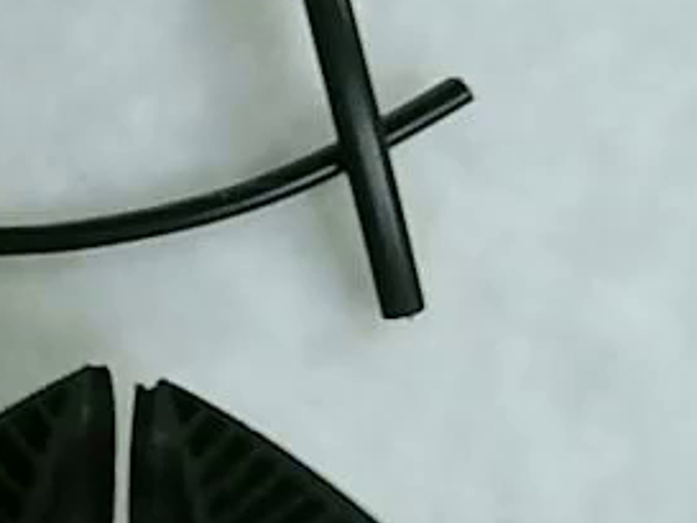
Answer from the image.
Checking: how far is the point at (348, 82) from my camera right now in centimeters? ~13.0cm.
I want to know how far the point at (59, 47) is from the camera. Measure in centimeters. ~13.1cm.
Along the viewing direction, how far away is the point at (435, 376) in centimeters? ~14.0cm.
How far does the point at (560, 67) lie from the point of view of this shot in centimeters? ~14.6cm.
Compute the depth of the point at (266, 353) in camera coordinates. Measure in centimeters. ~13.5cm.
